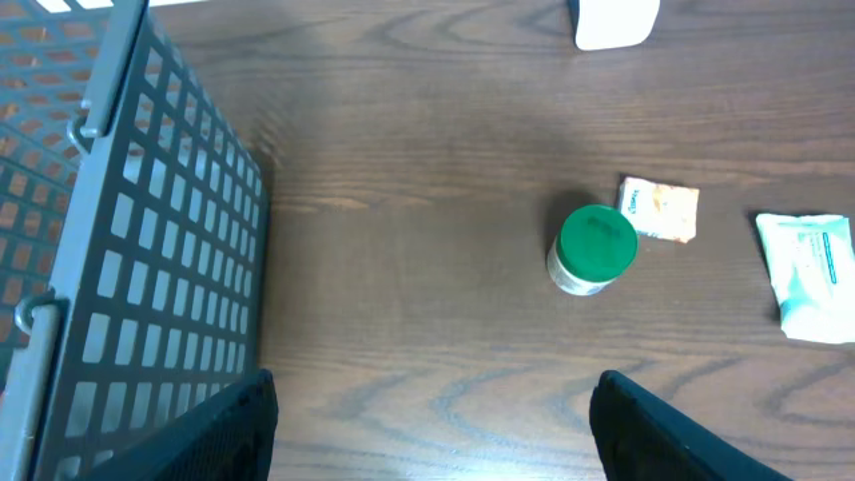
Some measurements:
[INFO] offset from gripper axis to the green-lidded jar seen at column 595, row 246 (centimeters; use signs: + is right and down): (14.1, 9.5)
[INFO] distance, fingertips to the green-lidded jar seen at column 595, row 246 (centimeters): 31.1
